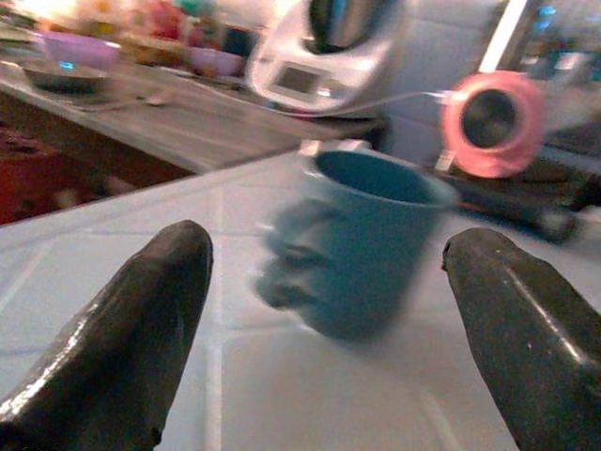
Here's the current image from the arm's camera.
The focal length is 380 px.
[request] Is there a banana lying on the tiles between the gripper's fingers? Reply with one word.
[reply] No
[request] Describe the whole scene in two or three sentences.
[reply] A blue-green mug sits on a pale tiled surface, with the two dark fingers of a gripper reaching in from either side. Behind it are a round pink object, a white appliance-like object and a counter with bowls and other clutter. The picture is blurry, especially in the background.
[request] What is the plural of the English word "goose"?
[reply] The plural of "goose" is "geese".
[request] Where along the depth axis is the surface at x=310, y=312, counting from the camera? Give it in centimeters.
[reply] Along the camera's viewing axis, the surface at x=310, y=312 is 19.6 centimetres out.
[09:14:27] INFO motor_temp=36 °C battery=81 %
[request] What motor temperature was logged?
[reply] The logged motor temperature was 36 °C.
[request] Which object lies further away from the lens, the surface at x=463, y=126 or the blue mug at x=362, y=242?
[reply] Comparing how far the surface at x=463, y=126 and the blue mug at x=362, y=242 are from the camera, the farther is the surface at x=463, y=126.
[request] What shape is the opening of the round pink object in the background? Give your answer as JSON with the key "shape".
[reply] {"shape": "circular"}
